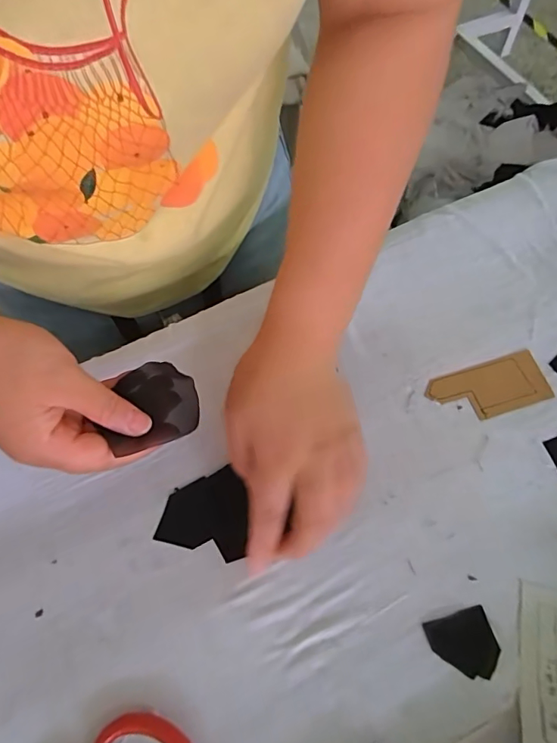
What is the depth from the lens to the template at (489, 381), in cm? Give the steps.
Opposite edges: (428, 399), (537, 363)
Actual size across the view ~ 8.4 cm
Size in the image = sqrt((537 - 428)**2 + (399 - 363)**2) = 115 px
Focal length ~ 470 px
Depth = focal length * actual size / size in the image = 470 * 8.4 / 115 = 34.3 cm
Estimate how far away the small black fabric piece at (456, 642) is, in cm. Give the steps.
Opposite edges: (458, 610), (488, 679)
Actual size across the view ~ 4.4 cm
Size in the image = sqrt((488 - 458)**2 + (679 - 610)**2) = 75 px
Depth = focal length * actual size / size in the image = 470 * 4.4 / 75 = 27.6 cm
